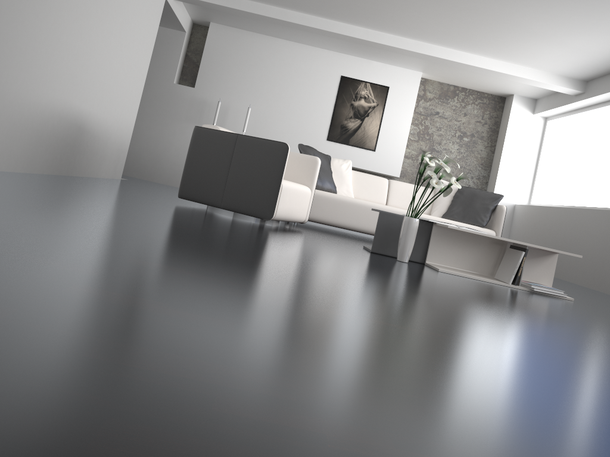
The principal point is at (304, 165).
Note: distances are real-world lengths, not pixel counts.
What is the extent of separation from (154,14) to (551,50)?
4537mm

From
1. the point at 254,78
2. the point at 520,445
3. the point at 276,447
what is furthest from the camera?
the point at 254,78

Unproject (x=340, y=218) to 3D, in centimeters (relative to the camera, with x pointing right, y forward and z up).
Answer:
(36, 530, -53)

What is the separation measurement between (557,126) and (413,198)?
17.6 feet

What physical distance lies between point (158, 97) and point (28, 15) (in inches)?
168

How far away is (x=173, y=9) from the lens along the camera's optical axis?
682cm

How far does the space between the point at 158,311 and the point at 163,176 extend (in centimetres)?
683

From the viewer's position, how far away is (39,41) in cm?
367

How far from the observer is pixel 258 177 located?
4.05 m

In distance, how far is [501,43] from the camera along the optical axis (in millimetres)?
6012

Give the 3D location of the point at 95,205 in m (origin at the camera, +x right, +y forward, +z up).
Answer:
(-1.11, 2.77, -0.21)

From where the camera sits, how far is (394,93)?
7.88m

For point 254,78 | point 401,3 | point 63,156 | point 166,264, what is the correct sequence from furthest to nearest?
point 254,78
point 401,3
point 63,156
point 166,264

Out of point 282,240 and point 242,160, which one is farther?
point 242,160

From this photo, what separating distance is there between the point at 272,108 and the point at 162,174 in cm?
188

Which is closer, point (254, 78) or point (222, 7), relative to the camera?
point (222, 7)

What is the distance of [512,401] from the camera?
100 cm

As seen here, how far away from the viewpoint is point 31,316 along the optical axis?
2.85ft

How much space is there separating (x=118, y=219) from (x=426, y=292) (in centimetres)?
142

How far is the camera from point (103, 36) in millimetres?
4750

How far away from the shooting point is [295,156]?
186 inches

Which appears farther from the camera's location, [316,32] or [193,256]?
[316,32]

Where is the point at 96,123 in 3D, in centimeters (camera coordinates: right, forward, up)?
(-202, 508, 41)
